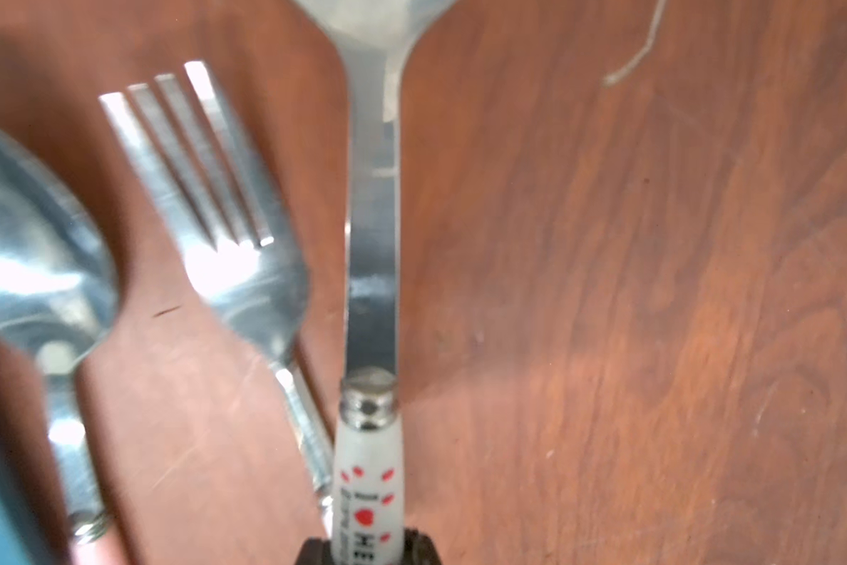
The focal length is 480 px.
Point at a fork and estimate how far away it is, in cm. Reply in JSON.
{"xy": [233, 235], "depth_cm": 9.6}
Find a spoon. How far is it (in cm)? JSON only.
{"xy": [5, 240], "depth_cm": 8.2}
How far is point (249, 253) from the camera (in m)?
0.097
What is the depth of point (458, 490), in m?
0.126
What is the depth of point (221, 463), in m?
0.120
